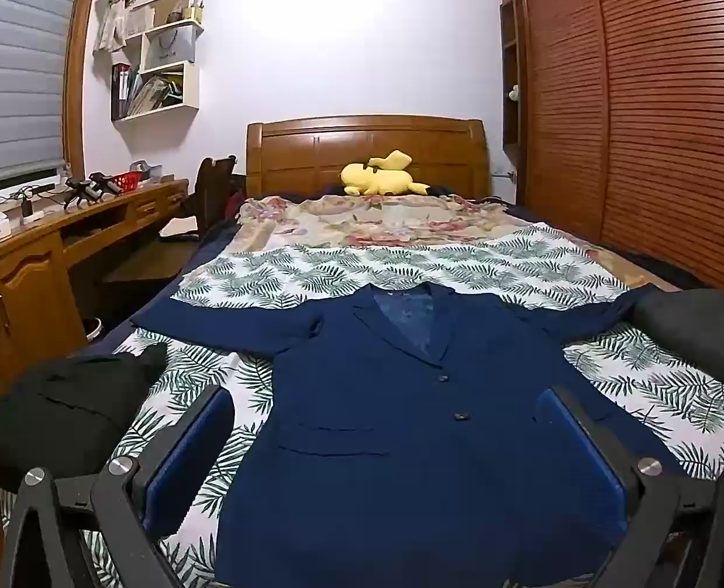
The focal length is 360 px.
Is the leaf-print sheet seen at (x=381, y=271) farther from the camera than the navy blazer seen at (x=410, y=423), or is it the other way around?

The leaf-print sheet is further away.

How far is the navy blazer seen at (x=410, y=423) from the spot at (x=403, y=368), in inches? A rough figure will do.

That's roughly 5 in.

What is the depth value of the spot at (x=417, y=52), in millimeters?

It's 1813 mm away.

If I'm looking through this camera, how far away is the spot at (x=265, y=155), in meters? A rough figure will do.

Approximately 1.91 m.

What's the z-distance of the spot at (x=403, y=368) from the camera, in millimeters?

The spot at (x=403, y=368) sits about 517 mm away.

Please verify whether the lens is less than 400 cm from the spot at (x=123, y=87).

Yes.

